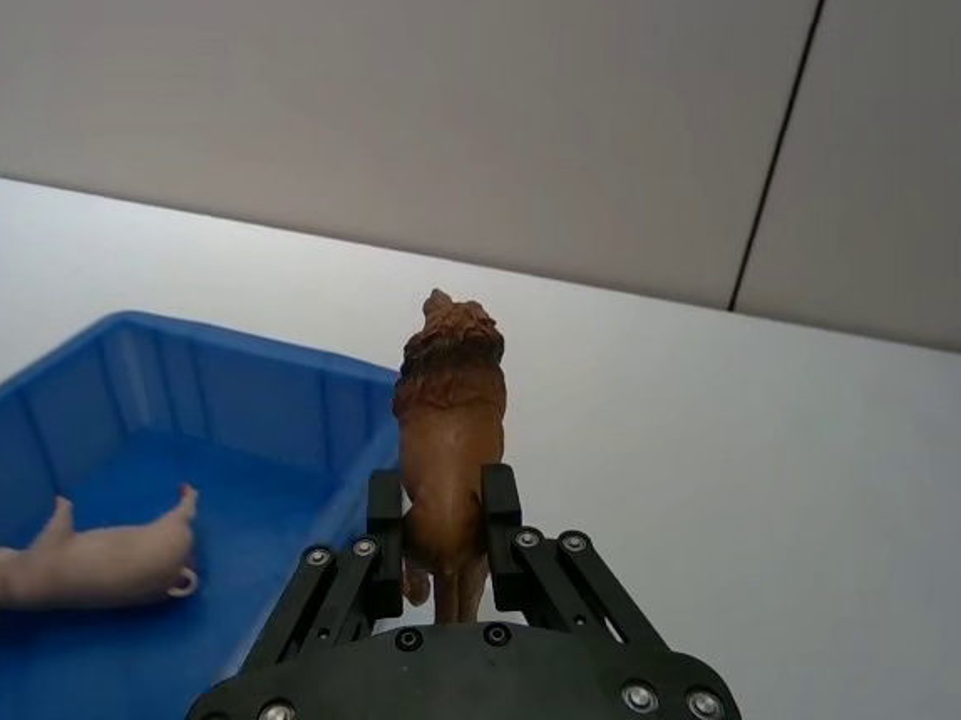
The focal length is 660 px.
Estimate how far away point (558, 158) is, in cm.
49.0
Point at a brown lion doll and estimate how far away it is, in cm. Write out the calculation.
Position in the image: (451, 427)
Edges: (400, 456), (503, 456)
Size in the image = 503 - 400 = 103 px
Real size ≈ 2.6 cm
Depth = focal length · real size / size in the image = 660 · 2.6 / 103 = 16.7 cm
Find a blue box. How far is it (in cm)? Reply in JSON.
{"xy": [159, 402], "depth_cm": 35.5}
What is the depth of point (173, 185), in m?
0.630
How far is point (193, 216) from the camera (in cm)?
61.4
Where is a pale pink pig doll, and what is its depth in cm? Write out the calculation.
Position in the image: (76, 563)
Edges: (66, 499), (86, 608)
Size in the image = √((86 - 66)² + (608 - 499)²) = 111 px
Real size ≈ 4.7 cm
Depth = focal length · real size / size in the image = 660 · 4.7 / 111 = 27.9 cm
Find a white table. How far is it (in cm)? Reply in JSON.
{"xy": [727, 421], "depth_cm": 38.5}
